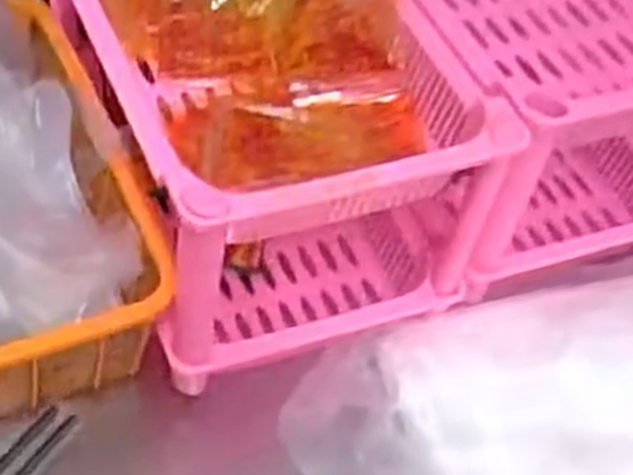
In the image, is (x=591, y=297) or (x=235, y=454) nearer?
(x=235, y=454)

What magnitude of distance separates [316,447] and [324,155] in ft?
0.529

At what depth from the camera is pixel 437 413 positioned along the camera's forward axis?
2.053ft

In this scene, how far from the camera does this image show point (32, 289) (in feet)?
1.909

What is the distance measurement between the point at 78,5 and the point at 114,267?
0.162 metres

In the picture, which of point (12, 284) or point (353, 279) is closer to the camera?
point (12, 284)

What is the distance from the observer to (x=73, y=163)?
0.646m

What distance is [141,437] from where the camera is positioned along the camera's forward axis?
60.4 centimetres

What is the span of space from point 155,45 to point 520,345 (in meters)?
0.296

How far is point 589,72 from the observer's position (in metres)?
0.678

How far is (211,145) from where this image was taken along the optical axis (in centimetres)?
58.4

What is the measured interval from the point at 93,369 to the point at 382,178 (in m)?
0.218

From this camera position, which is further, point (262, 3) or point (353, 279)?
point (353, 279)

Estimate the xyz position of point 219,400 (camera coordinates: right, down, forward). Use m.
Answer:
(-0.059, 0.099, 0.624)

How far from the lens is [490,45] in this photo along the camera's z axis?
2.246ft

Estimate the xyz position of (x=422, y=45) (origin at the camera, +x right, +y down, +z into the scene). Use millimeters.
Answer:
(62, -113, 611)

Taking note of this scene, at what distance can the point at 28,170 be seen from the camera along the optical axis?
2.070 ft

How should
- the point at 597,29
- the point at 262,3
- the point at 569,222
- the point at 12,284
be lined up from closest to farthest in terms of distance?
1. the point at 12,284
2. the point at 262,3
3. the point at 597,29
4. the point at 569,222

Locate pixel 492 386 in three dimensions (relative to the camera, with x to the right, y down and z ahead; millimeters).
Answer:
(106, 91, 640)

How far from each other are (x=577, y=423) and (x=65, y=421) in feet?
1.001

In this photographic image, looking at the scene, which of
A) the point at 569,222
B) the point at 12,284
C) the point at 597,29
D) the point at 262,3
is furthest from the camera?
the point at 569,222

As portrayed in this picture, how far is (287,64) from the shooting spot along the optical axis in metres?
0.635

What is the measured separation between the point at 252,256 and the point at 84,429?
0.610 ft
